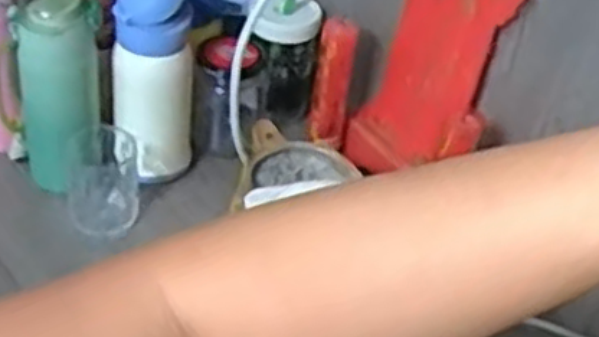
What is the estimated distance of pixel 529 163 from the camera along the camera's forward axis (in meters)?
0.300

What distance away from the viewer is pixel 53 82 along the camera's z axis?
866 mm

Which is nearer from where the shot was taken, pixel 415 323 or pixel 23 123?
pixel 415 323

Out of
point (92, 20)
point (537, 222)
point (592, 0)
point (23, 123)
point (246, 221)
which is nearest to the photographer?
point (537, 222)

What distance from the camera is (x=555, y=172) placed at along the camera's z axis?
0.964 ft

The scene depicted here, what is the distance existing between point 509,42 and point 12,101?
0.484 meters

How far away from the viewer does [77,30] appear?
821mm

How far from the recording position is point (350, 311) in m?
0.308

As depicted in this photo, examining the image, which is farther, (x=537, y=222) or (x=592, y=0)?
(x=592, y=0)

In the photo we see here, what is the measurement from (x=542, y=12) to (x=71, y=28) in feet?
1.343

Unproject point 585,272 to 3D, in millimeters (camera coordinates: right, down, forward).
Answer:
(91, 34, 294)

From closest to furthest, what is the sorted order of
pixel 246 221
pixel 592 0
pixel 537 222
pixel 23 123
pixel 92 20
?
pixel 537 222, pixel 246 221, pixel 592 0, pixel 92 20, pixel 23 123

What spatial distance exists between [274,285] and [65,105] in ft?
2.023

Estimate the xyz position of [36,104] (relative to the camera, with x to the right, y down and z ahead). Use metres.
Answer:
(-0.260, -0.063, 0.898)

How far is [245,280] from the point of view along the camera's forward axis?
0.308 meters

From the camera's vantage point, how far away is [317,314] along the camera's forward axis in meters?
0.308

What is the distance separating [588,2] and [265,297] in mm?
533

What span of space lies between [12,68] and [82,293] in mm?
621

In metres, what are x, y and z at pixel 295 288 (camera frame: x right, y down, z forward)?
(-0.001, 0.041, 0.307)

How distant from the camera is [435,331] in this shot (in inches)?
12.28

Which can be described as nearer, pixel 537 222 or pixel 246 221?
pixel 537 222

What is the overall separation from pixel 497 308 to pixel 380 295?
0.128 ft

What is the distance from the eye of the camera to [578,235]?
11.29 inches
